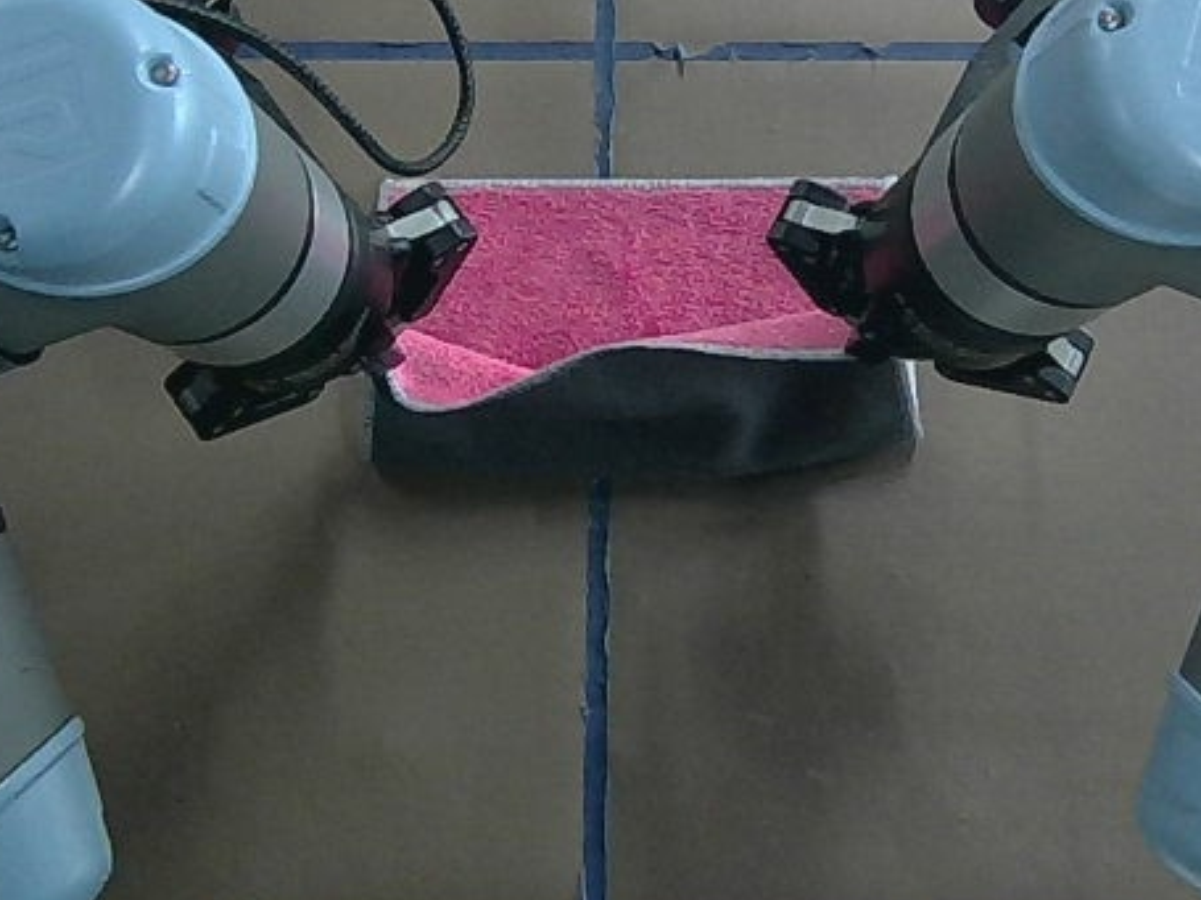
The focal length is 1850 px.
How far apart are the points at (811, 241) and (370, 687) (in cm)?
28.5
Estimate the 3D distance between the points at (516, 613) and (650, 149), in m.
0.23
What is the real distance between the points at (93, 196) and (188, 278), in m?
0.06
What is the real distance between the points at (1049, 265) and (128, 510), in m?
0.47
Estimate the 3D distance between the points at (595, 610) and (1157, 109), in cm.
43.6
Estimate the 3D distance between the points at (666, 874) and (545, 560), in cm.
14.2
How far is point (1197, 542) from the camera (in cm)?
81.8
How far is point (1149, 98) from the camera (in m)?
0.43
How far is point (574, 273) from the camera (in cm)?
85.0
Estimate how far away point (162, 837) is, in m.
0.77
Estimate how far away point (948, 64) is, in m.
0.90
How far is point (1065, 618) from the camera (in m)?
0.80
